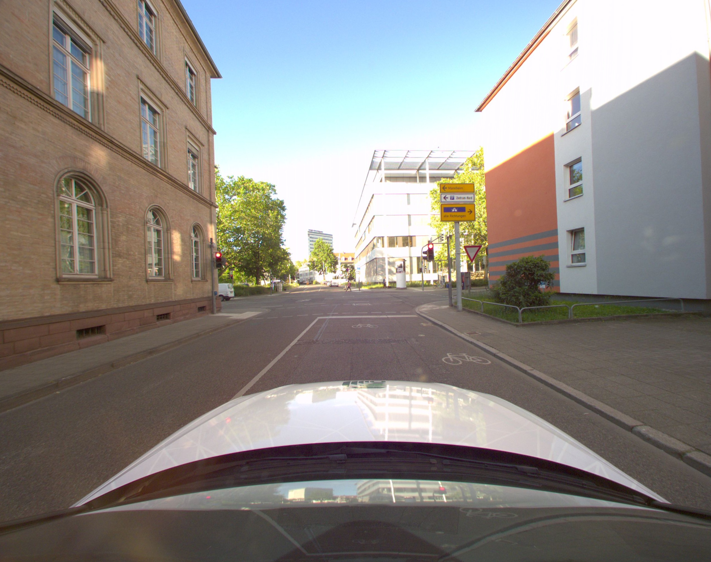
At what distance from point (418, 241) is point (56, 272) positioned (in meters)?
45.6

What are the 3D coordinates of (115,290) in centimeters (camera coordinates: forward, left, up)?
(805, 742, -33)

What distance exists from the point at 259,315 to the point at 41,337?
8155mm

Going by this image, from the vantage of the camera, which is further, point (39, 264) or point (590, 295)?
point (590, 295)

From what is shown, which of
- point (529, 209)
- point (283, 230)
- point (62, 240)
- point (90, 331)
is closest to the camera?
point (62, 240)

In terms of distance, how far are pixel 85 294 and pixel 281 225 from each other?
98.9 feet

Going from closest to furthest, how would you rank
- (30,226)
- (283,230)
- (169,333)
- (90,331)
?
1. (30,226)
2. (90,331)
3. (169,333)
4. (283,230)

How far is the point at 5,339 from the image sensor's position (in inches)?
206

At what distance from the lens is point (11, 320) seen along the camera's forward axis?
5.38 meters

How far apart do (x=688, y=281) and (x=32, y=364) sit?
16.3 meters

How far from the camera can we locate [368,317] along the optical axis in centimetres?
1088

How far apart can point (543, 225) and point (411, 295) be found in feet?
38.3

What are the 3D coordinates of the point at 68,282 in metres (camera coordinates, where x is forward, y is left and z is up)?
(6.61, 7.25, -0.08)

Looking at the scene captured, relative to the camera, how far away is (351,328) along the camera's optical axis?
8.69m

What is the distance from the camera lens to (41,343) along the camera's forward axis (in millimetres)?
5875

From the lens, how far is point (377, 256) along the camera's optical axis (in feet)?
154

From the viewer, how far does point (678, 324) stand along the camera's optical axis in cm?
653

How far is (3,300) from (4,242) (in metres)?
1.15

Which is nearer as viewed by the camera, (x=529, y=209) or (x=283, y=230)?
(x=529, y=209)

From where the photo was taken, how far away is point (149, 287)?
31.2ft

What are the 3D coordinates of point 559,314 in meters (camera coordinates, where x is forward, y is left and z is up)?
(8.01, -6.00, -1.04)

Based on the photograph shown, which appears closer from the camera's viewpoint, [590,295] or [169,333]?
[169,333]

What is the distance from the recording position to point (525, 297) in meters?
8.53
